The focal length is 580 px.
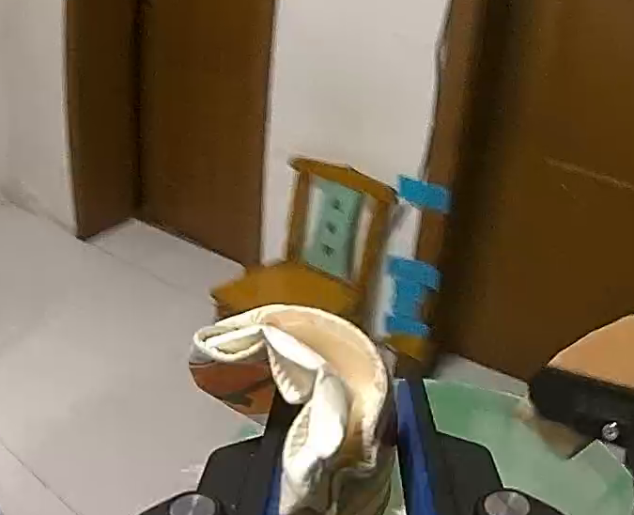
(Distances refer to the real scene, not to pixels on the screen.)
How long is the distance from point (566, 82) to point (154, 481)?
1.349 meters

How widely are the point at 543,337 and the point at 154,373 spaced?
3.642 ft

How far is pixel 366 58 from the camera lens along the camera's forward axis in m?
1.434

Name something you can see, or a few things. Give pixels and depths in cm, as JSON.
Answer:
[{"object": "green-lined bin", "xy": [468, 420], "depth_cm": 37.5}]

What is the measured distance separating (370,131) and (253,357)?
1437 mm

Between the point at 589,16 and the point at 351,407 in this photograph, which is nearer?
the point at 351,407

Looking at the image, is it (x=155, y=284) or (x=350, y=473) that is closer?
(x=350, y=473)

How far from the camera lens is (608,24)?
1102 millimetres

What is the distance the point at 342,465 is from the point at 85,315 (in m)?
1.922

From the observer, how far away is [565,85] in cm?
121.3

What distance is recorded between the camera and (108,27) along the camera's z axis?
1942mm

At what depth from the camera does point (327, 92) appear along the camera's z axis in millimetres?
1543

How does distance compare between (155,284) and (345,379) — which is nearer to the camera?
(345,379)

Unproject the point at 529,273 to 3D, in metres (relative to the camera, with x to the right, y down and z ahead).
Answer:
(0.556, 0.040, 1.442)

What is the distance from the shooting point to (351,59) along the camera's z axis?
4.798 feet

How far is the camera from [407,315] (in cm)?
153.5

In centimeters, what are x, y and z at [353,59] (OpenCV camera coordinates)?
(9.3, -52.1, 145.8)

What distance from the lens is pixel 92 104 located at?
201.1 cm
